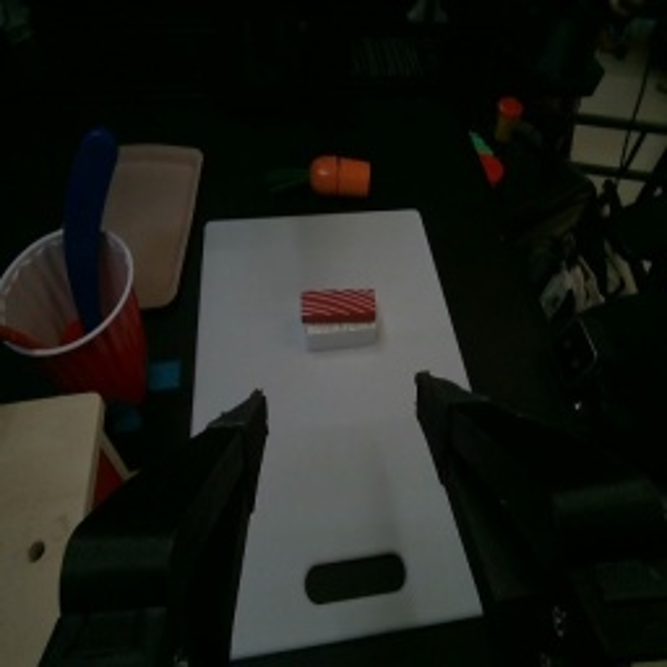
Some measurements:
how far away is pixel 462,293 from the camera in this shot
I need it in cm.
46.8 cm
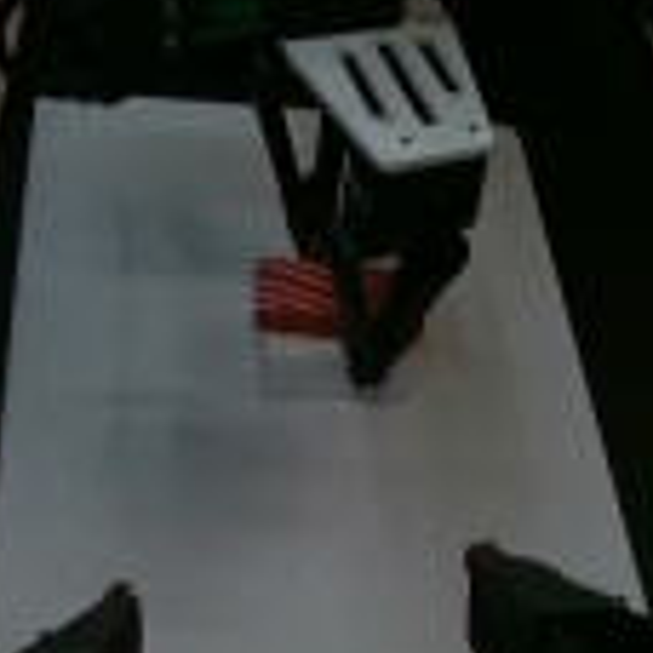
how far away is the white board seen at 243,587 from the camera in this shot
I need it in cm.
35.3 cm
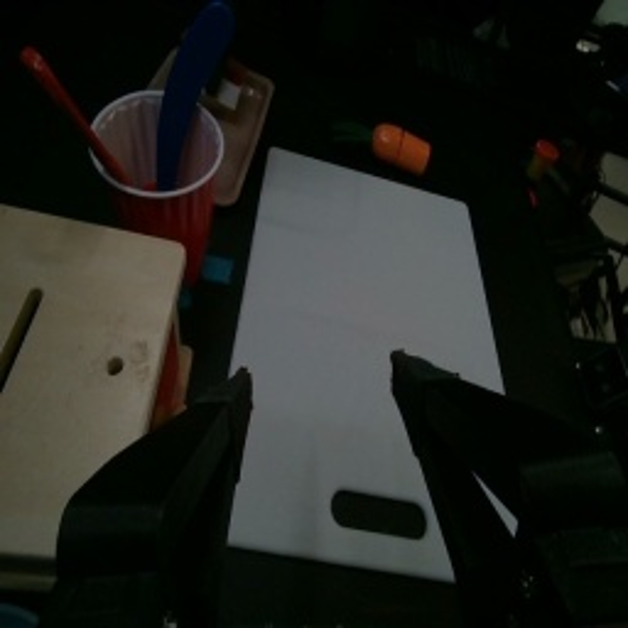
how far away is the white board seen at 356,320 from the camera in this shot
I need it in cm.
39.2 cm
